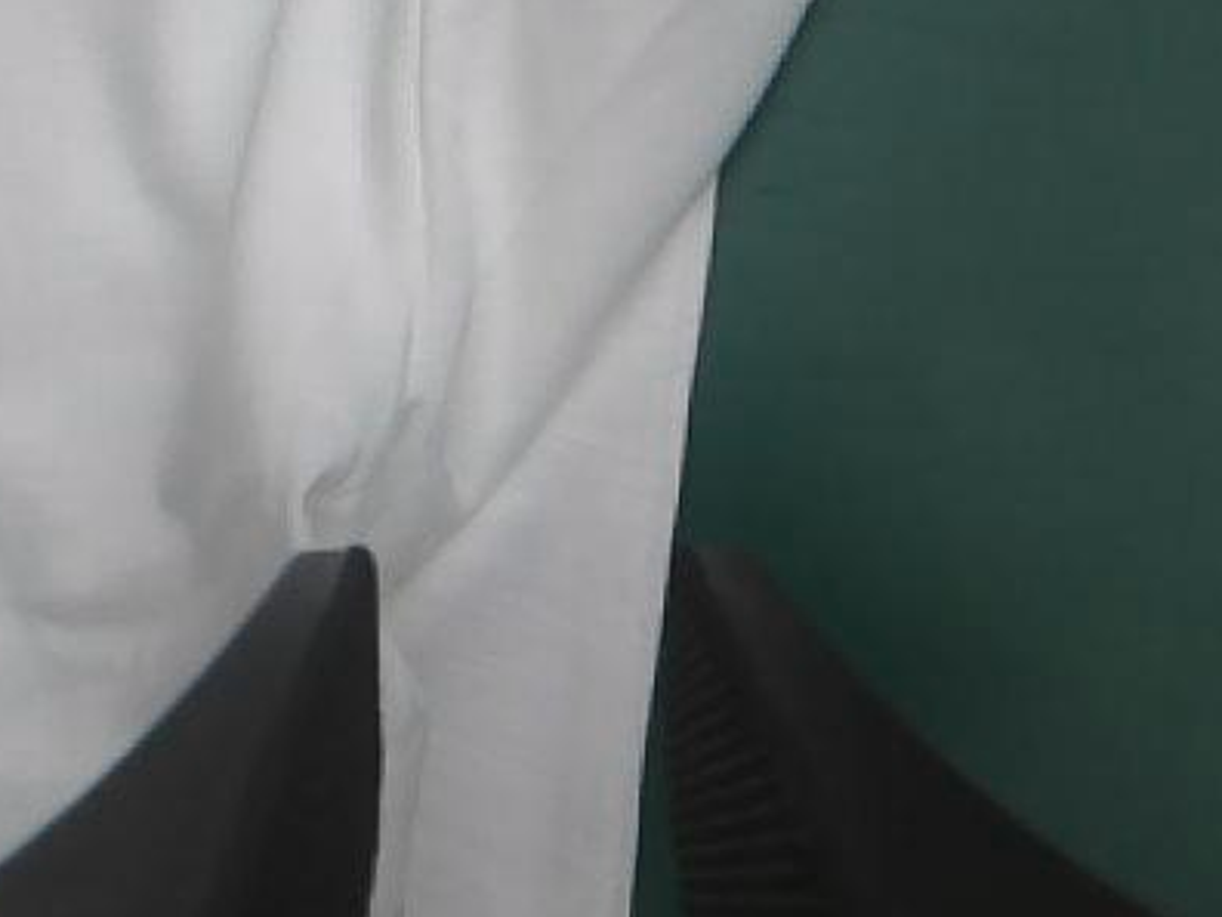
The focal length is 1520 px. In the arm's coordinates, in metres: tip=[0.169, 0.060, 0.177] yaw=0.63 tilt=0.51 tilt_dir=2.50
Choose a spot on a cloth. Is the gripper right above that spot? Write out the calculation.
Cloth: pixel (143, 60)
Where the gripper would land: (605, 570)
Error right in the image ≈ -0.071 m
Error up in the image ≈ 0.074 m
Image right, in the arm's axes = (cos(yaw), sin(yaw)) = (cos(0.63), sin(0.63)) = (0.808, 0.589)
Image up, in the arm's axes = (-sin(yaw), cos(yaw)) = (-0.589, 0.808)
Move = error right * image right + error up * image up = -0.071 * (0.808, 0.589) + 0.074 * (-0.589, 0.808) = (-0.101, 0.018) m
Goal = tip + move = (0.169, 0.060) + (-0.101, 0.018) = (0.068, 0.078) m
Distance to move = sqrt((-0.101)^2 + 0.018^2) = 0.103 m
Lined up (within 0.02 m)? 0.103 >= 0.02, so no
